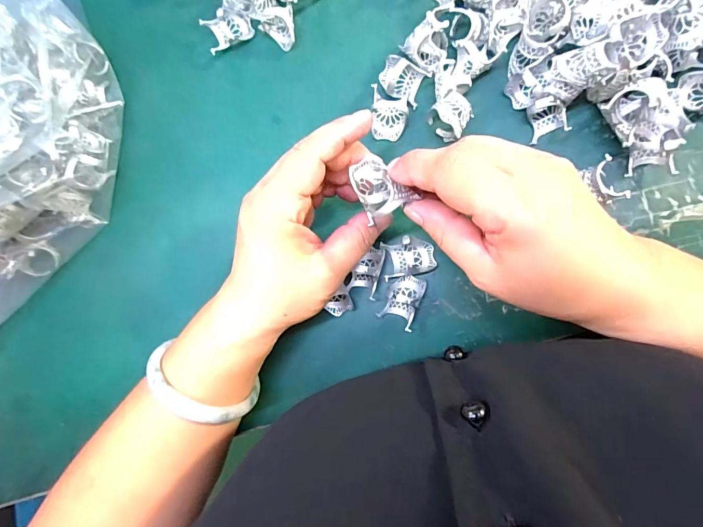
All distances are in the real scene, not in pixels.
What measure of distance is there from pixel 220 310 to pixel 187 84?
18.5 centimetres

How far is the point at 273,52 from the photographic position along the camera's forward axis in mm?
298

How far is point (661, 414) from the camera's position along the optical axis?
139mm

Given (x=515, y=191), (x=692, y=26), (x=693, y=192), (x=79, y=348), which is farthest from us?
(x=79, y=348)

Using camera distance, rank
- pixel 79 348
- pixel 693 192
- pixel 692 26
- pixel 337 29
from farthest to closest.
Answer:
pixel 79 348 > pixel 337 29 > pixel 693 192 > pixel 692 26

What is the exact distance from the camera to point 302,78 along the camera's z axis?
295 mm

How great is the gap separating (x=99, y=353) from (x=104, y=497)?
117 mm

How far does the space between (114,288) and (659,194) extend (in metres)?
0.38

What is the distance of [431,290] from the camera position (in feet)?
0.90

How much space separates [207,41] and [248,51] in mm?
34

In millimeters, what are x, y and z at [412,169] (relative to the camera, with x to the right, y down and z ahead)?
(29, -44, 187)

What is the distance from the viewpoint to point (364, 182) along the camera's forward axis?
0.23 metres

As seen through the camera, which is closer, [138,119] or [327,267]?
[327,267]

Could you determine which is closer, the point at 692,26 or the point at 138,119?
the point at 692,26

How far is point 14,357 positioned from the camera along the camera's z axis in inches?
12.89

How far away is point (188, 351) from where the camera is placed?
23.8 centimetres

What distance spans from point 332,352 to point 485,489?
0.16 m

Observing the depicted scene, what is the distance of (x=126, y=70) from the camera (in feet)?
1.03

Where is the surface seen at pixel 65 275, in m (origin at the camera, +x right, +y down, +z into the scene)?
(-0.219, 0.009, 0.320)

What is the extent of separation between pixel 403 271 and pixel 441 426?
12.5 centimetres

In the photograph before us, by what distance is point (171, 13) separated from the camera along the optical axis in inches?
12.33

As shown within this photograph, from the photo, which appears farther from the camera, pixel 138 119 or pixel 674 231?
pixel 138 119

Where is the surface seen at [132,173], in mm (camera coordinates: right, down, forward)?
(-168, -70, 315)
